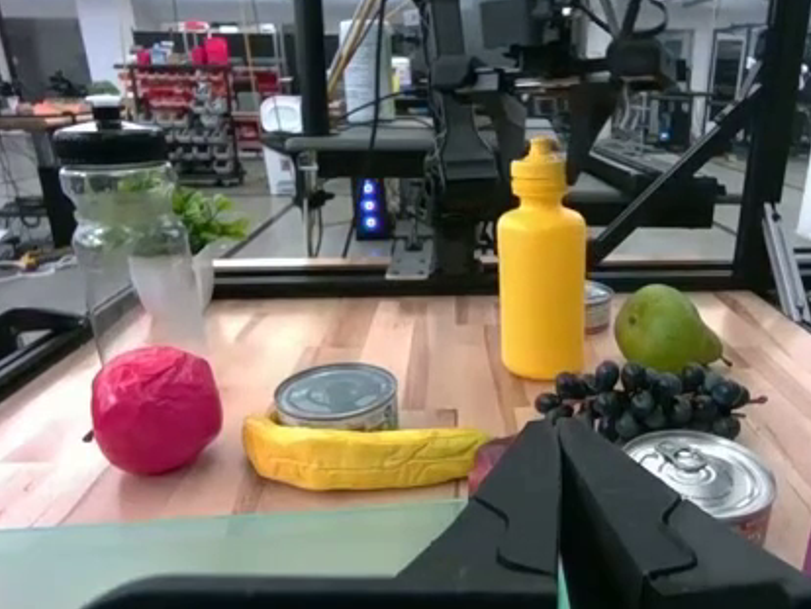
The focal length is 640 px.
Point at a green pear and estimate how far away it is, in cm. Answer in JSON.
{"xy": [665, 337], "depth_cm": 52.5}
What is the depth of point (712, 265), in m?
0.812
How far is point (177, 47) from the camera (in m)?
4.287
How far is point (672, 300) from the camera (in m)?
0.543
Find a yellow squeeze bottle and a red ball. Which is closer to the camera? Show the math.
Yellow squeeze bottle: pixel (539, 228), depth ≈ 49.4 cm
Red ball: pixel (155, 392), depth ≈ 38.0 cm
Comparison: 38.0 < 49.4
Closer: red ball
